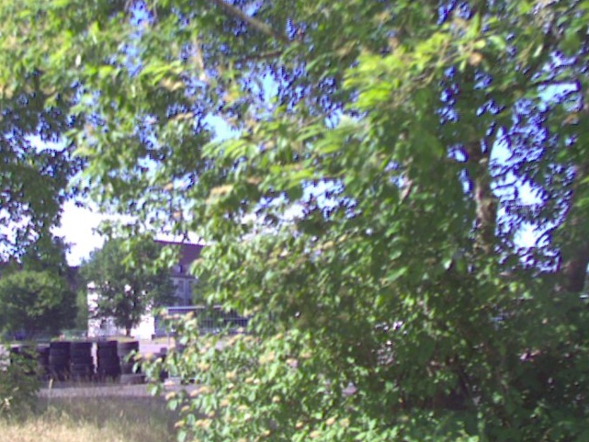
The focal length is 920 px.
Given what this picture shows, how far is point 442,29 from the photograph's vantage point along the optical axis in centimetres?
250

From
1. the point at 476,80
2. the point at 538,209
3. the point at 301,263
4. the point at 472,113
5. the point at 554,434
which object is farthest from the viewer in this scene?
the point at 538,209

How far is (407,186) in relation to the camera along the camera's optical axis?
308 centimetres

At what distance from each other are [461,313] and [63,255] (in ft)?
29.1

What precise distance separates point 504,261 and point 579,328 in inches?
19.5

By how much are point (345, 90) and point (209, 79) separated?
98 cm

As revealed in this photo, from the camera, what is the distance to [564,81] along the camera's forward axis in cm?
292

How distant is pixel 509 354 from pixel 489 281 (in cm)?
98

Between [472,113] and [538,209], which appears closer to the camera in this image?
[472,113]

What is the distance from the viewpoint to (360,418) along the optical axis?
4.59m

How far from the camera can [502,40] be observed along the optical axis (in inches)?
103

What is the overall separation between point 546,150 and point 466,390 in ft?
5.73

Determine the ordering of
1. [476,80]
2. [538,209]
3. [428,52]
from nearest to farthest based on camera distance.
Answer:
[428,52] < [476,80] < [538,209]

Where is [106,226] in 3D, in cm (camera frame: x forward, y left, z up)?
(499, 104, -2)

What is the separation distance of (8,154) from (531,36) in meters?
8.30

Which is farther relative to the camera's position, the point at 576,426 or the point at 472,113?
the point at 576,426

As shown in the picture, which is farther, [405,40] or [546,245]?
[546,245]

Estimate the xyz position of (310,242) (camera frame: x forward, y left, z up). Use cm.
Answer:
(475, -7, -11)

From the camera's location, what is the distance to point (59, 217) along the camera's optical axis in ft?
36.1

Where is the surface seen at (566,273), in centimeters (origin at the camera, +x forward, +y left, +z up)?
(432, -117, -24)

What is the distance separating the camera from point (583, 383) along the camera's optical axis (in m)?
4.61

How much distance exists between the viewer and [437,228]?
3.70 metres

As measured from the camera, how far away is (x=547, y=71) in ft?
9.41
